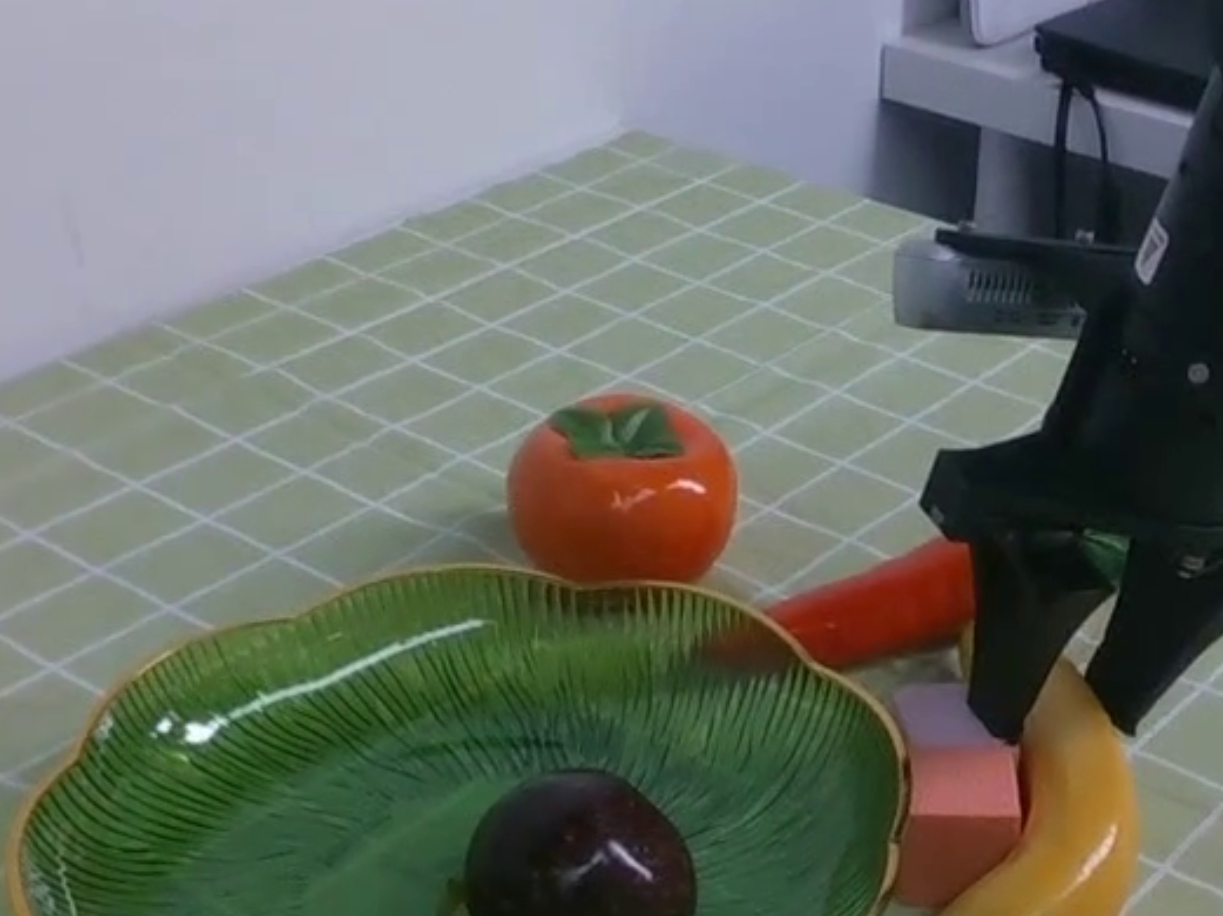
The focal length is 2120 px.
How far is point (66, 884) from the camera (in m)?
0.55
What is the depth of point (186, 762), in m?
0.60
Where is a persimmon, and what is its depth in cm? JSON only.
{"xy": [623, 466], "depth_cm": 67.5}
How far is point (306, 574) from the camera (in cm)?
70.8
